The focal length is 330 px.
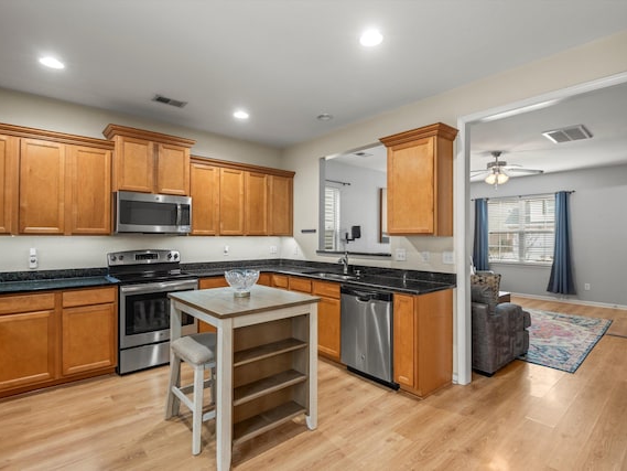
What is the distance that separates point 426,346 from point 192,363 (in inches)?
75.4

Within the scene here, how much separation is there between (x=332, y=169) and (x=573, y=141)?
3.72 meters

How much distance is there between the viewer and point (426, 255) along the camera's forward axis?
348 centimetres

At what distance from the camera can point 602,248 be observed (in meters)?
6.61

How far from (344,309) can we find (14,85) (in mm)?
3810

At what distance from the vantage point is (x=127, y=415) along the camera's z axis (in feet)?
8.40

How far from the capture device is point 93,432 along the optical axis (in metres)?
2.34

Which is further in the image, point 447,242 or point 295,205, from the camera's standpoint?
point 295,205

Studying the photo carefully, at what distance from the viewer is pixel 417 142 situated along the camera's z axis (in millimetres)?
3177

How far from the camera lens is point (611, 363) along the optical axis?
371cm

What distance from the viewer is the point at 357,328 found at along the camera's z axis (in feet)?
10.7

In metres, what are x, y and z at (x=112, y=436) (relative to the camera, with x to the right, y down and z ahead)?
(-1.38, 1.38, 2.29)

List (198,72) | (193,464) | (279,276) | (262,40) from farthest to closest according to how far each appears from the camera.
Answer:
(279,276), (198,72), (262,40), (193,464)

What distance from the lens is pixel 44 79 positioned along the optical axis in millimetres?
3032

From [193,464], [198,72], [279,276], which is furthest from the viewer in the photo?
[279,276]

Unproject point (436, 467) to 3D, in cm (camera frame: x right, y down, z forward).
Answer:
(74, 139, 202)

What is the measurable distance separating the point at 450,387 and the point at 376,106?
2.94 meters

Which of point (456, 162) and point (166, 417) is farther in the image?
point (456, 162)

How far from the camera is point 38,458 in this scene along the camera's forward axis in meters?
2.07

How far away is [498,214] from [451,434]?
6.94 metres

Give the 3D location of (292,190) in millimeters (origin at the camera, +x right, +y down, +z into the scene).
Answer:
(-330, -711, 5252)

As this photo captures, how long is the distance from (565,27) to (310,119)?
254 centimetres
